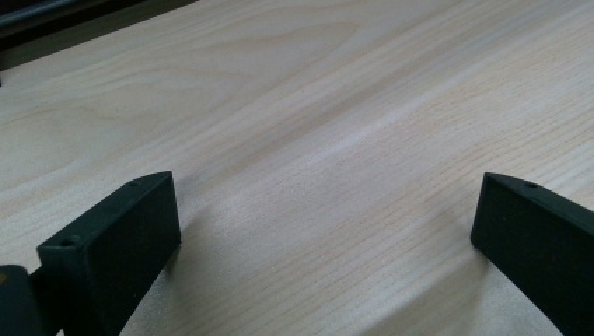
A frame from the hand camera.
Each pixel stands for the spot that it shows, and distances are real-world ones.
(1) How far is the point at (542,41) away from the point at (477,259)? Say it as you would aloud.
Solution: Sixteen centimetres.
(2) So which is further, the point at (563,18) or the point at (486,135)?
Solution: The point at (563,18).
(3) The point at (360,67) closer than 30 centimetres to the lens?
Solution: Yes.
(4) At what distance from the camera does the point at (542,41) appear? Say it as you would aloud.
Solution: Twenty centimetres.
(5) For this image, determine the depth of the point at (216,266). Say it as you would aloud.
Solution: Twelve centimetres.
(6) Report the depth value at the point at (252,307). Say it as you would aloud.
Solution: Twelve centimetres.
